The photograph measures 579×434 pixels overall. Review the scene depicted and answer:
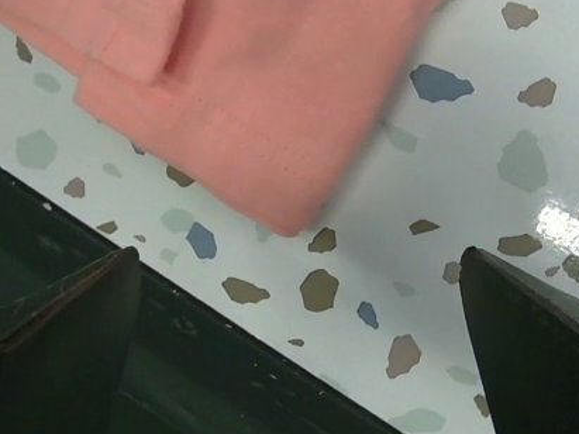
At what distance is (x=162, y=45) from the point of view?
17.8 centimetres

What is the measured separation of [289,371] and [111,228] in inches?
3.65

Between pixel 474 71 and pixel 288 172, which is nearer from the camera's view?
pixel 474 71

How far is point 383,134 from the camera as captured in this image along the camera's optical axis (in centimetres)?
18.4

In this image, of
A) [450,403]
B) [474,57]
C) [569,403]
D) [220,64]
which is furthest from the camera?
[450,403]

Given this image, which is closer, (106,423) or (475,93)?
(106,423)

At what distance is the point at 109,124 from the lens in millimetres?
198

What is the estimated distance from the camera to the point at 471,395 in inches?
8.25

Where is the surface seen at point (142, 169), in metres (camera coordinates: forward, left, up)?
(0.215, 0.056, 0.018)

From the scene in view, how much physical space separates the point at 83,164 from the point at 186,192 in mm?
45

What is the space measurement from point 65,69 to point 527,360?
0.594 ft

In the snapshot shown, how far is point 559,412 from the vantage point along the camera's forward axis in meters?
0.093

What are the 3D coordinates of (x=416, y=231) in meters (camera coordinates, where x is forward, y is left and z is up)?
(0.193, -0.044, -0.005)

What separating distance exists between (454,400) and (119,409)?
0.148m

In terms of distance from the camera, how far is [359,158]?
0.189 metres

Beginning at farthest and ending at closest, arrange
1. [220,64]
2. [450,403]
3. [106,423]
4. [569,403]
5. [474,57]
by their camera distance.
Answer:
[450,403]
[220,64]
[474,57]
[106,423]
[569,403]

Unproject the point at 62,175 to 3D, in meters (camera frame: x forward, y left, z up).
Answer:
(0.226, 0.092, 0.017)

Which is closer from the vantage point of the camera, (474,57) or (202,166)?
(474,57)

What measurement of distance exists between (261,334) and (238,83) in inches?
3.96

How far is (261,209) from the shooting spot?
0.199 m

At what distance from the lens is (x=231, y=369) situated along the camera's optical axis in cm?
23.4

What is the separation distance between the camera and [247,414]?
0.239 meters

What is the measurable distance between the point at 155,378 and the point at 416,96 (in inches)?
6.41
